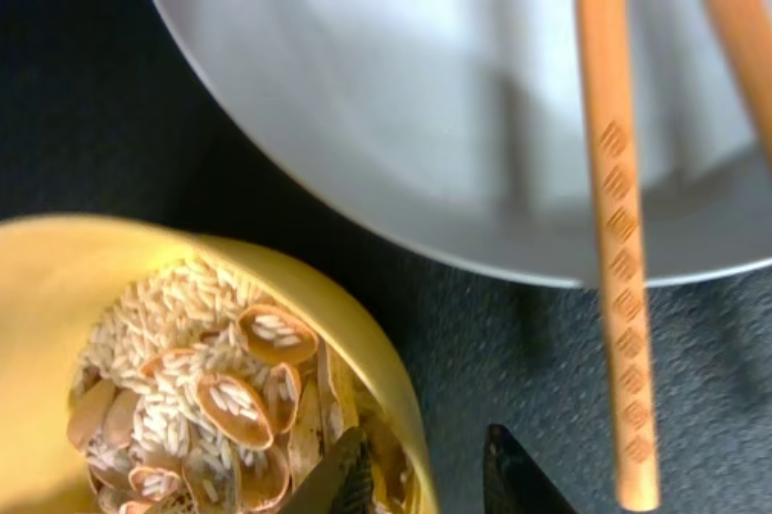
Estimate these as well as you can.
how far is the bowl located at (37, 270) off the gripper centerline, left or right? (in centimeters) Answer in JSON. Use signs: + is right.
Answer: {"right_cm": -7.8}
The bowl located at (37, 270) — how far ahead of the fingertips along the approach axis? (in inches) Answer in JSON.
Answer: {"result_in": 0.7}
